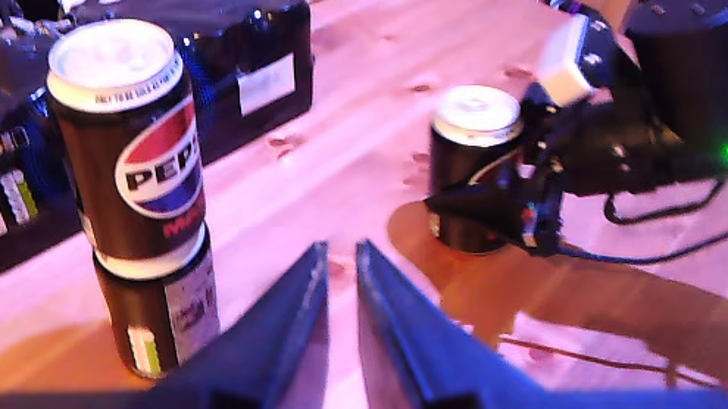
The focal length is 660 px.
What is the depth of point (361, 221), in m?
0.531
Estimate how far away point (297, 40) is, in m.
0.587
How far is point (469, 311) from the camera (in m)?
0.466
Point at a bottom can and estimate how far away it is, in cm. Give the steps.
Location: (159, 299)
Edges: (111, 319), (214, 291)
Size in the image = sqrt((214 - 111)^2 + (319 - 291)^2) = 107 px
Actual size ≈ 6.0 cm
Depth = focal length * actual size / size in the image = 660 * 6.0 / 107 = 37.0 cm
